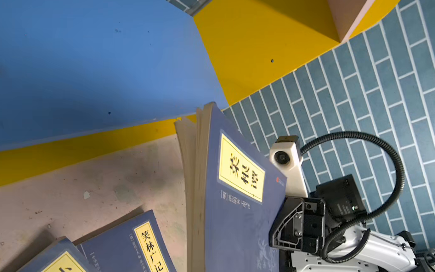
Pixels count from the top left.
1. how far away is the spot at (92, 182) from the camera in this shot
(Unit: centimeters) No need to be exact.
around 33 cm
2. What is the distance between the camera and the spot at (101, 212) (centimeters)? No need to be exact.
around 32 cm
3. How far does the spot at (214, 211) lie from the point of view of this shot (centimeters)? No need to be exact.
around 12 cm
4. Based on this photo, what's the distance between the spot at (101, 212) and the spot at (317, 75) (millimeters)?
around 687 mm
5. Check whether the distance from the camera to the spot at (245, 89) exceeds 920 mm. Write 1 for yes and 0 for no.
0
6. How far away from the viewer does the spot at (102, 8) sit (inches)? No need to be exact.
around 11 in
